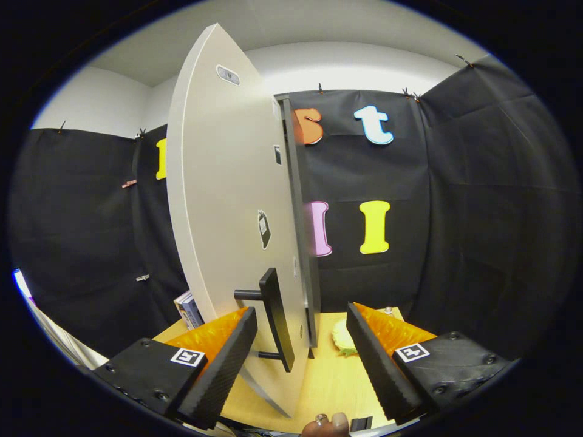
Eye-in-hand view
**Estimate the camera's range to the surface at 313,101. Measure in centimetres. Leave out the unit.**
82.0

**For this image, determine the depth of the surface at 171,248. Measure in centimetres. Leave out the unit.**
98.3

**Let me know the depth of the surface at 442,252. Measure in centimetres. Leave out the unit.**
75.2

**For this image, determine the depth of the surface at 348,144. Measure in centimetres. Leave out the unit.**
83.0

**Looking at this photo, what's the depth of the surface at 350,115? Measure in centimetres. Leave out the unit.**
81.0

